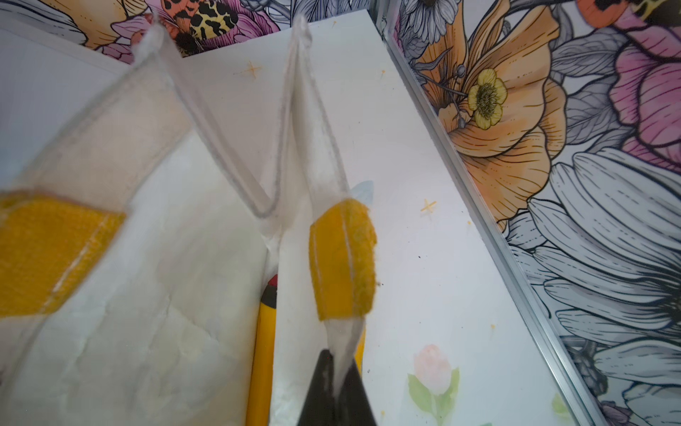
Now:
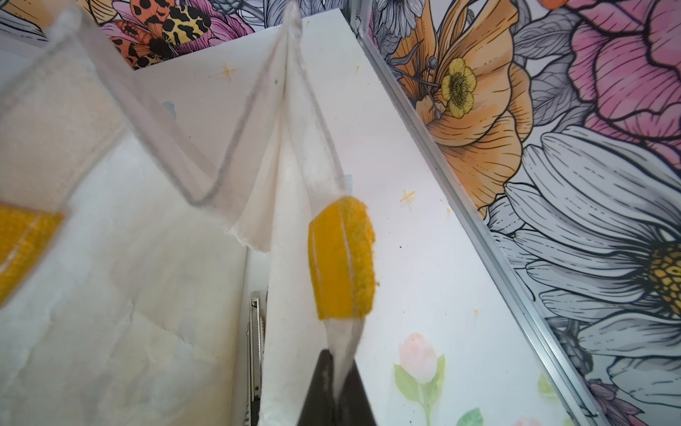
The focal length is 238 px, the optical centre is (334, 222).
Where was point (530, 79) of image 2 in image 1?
[566, 96]
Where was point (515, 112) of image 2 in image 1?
[547, 128]
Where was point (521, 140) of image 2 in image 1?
[551, 157]
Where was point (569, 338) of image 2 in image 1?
[584, 358]
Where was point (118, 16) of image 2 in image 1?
[148, 10]
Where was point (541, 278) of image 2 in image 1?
[559, 297]
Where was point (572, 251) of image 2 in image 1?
[595, 272]
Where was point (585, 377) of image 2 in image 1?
[598, 398]
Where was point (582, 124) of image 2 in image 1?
[620, 147]
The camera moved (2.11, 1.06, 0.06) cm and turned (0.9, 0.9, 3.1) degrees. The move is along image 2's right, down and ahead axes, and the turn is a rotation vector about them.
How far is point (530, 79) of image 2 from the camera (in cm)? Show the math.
Same point in image 1: (566, 96)
Lens distortion: small, but non-square pixels can throw off triangulation
Depth ~ 24.0 cm
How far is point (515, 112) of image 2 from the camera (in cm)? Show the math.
Same point in image 1: (547, 128)
Lens distortion: small, but non-square pixels can throw off triangulation
Depth ~ 26.4 cm
